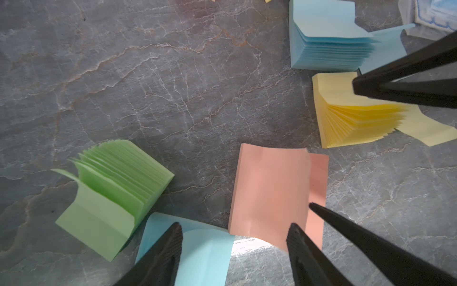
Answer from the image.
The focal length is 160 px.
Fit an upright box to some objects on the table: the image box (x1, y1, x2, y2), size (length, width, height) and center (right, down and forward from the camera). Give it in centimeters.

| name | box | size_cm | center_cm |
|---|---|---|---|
| green sticky note pad | [53, 140, 174, 261] | [7.9, 5.3, 4.9] | [-8.7, 4.1, 12.0] |

